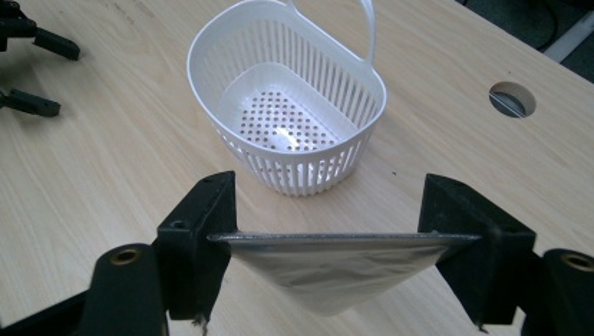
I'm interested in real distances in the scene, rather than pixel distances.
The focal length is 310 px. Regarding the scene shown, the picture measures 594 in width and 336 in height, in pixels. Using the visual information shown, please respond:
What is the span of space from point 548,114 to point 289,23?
0.294 meters

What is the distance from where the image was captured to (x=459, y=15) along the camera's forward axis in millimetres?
402

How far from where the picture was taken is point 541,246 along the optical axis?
27.5 centimetres

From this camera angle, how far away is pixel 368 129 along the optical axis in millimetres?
218

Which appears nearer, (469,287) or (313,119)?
(469,287)

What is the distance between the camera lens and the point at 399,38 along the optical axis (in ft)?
1.266

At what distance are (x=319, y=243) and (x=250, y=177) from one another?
0.807 ft

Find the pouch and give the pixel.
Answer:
(332,273)

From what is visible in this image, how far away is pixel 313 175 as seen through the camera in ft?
0.813

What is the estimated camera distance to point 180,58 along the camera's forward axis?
37.8cm

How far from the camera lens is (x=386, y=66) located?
0.367 metres

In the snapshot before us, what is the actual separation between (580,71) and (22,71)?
1651 mm

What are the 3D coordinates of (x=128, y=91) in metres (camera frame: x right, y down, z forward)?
(-0.194, -0.089, 0.359)

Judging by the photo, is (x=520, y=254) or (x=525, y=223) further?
(x=525, y=223)

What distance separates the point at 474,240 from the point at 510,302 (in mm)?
15

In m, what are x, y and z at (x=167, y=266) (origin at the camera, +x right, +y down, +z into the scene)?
(-0.029, 0.022, 0.069)

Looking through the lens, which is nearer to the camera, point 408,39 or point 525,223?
point 525,223

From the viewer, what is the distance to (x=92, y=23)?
408mm

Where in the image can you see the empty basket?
(310, 173)
